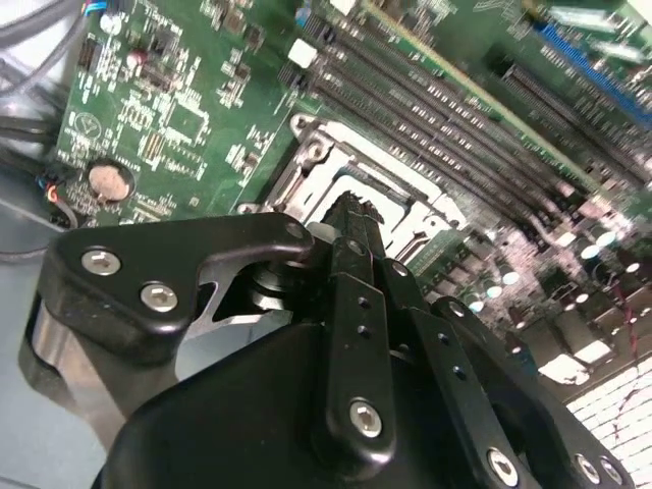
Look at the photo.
pixel column 385, row 198 depth (inches)	7.7
pixel column 515, row 215 distance from viewpoint (inches)	7.9
pixel column 111, row 141 distance from viewpoint (inches)	7.7
range pixel column 300, row 198 to pixel column 436, row 366 (inches)	5.2
pixel column 436, row 366 depth (inches)	3.2
